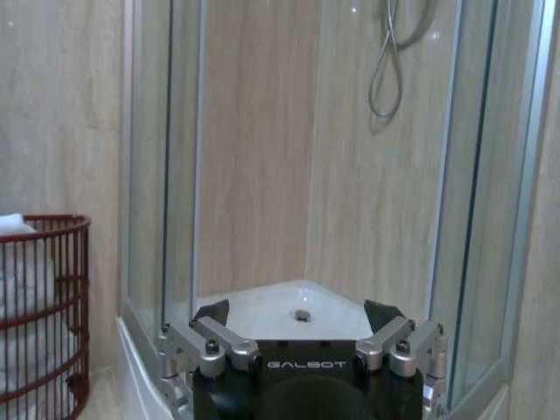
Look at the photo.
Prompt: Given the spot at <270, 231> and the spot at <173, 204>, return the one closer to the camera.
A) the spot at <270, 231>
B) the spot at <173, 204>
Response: B

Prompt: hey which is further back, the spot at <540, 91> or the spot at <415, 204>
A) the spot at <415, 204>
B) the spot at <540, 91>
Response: A

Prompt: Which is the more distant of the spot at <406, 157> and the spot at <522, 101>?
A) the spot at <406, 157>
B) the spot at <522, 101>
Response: A

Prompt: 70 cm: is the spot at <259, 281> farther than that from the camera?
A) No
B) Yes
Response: B

